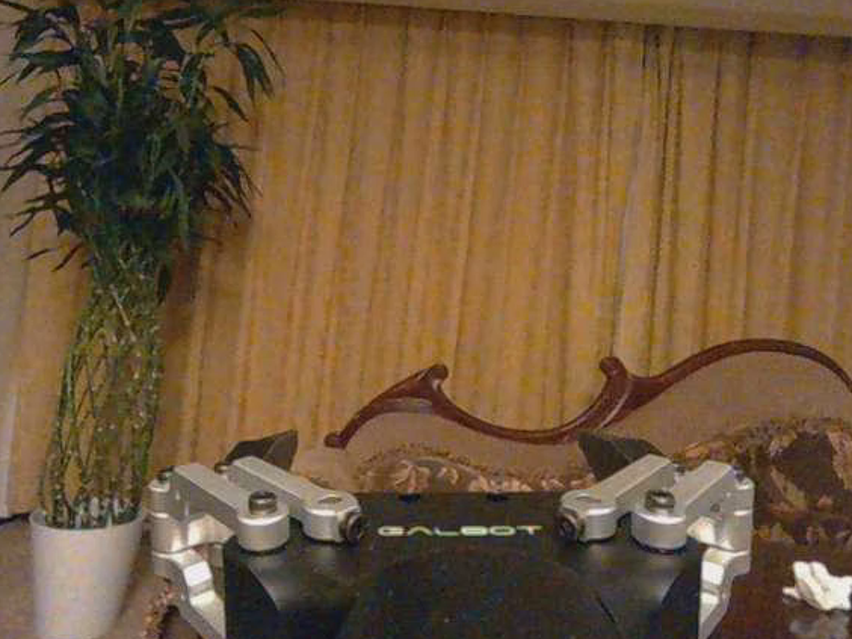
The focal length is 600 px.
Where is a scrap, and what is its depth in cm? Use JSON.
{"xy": [824, 586], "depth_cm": 54.9}
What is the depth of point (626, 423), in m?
1.871
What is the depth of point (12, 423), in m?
2.473
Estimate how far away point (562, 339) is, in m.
2.405
